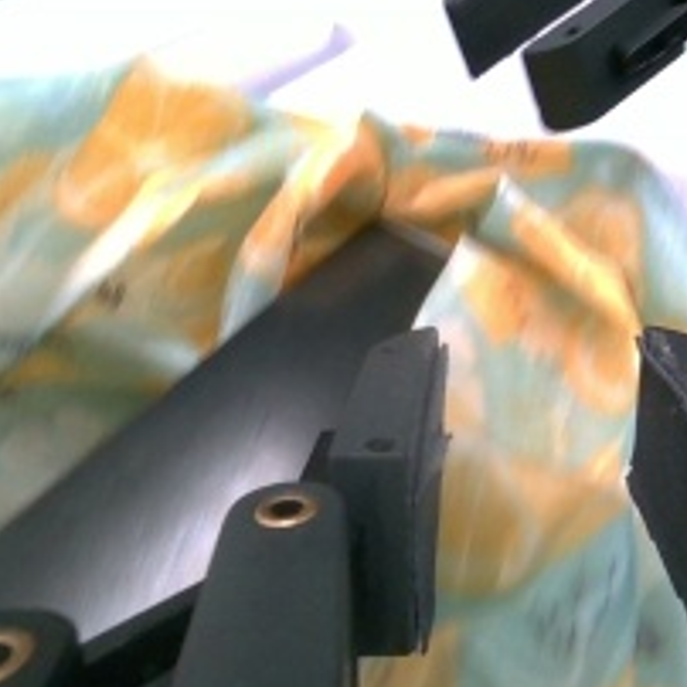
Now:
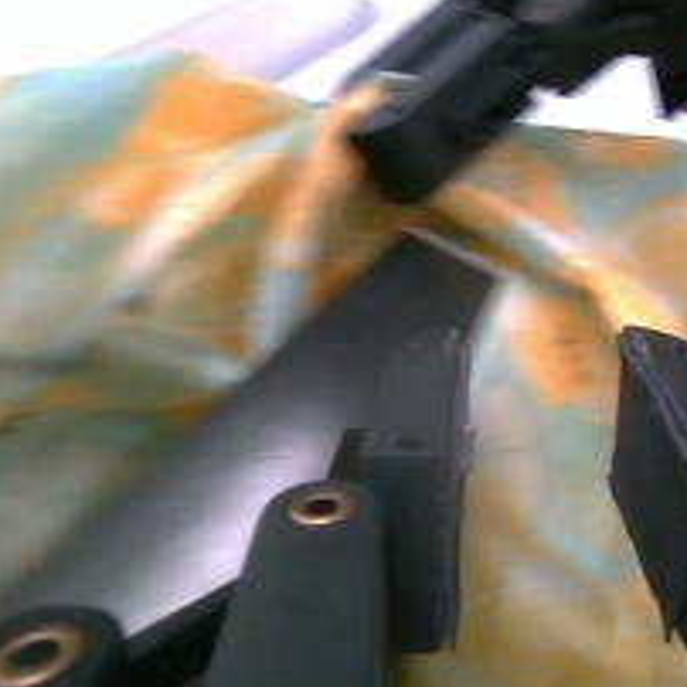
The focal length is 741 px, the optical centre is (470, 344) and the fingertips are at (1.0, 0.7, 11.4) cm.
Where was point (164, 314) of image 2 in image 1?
[133, 303]
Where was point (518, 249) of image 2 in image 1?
[493, 246]
